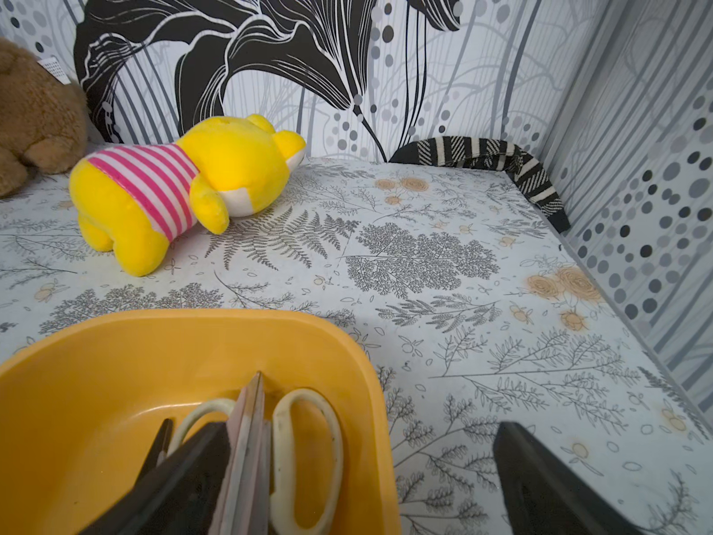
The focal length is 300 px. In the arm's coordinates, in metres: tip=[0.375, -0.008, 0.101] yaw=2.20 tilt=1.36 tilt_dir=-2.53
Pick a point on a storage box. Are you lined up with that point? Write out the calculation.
Storage box: pixel (75, 369)
Spot straight below the gripper: (349, 513)
Error right in the image ≈ -0.131 m
Error up in the image ≈ 0.037 m
Image right, in the arm's axes = (cos(yaw), sin(yaw)) = (cos(2.20), sin(2.20)) = (-0.589, 0.808)
Image up, in the arm's axes = (-sin(yaw), cos(yaw)) = (-0.808, -0.589)
Move = error right × image right + error up × image up = -0.131 × (-0.589, 0.808) + 0.037 × (-0.808, -0.589) = (0.047, -0.128) m
Goal = tip + move = (0.375, -0.008) + (0.047, -0.128) = (0.422, -0.136) m
Length of the move = √(0.047² + (-0.128)²) = 0.136 m
Lined up (within 0.02 m)? 0.136 ≥ 0.02, so no
